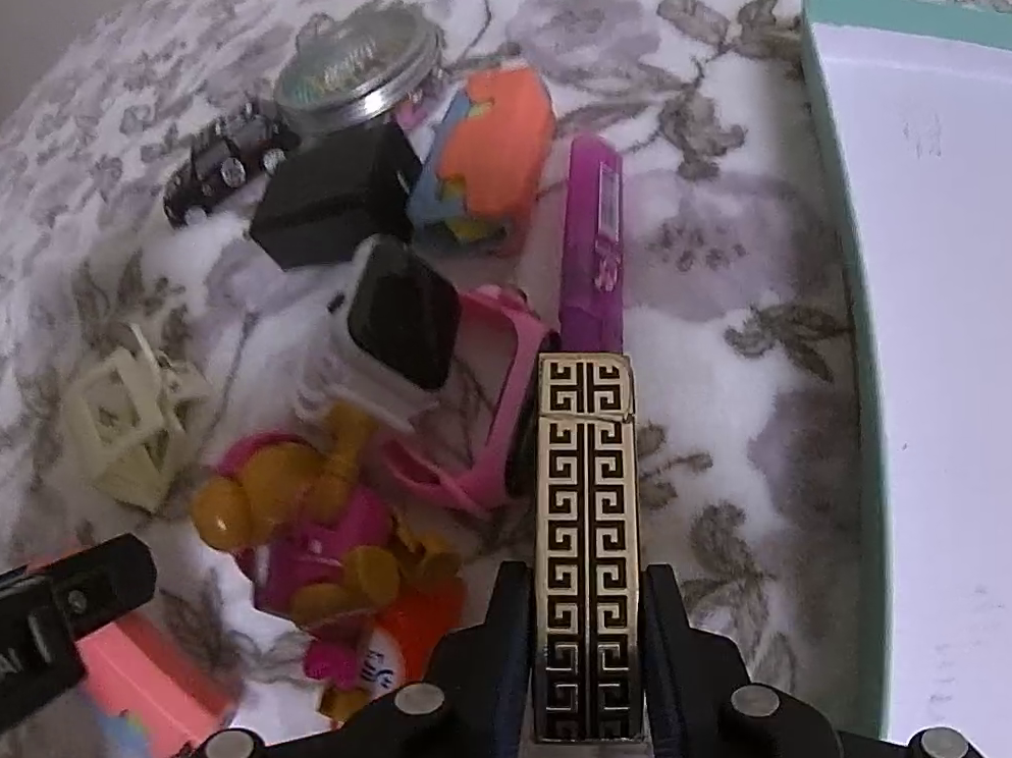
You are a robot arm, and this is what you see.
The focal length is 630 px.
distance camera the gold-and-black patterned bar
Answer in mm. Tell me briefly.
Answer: The gold-and-black patterned bar sits about 104 mm away.
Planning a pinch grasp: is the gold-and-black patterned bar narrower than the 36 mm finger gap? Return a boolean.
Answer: True
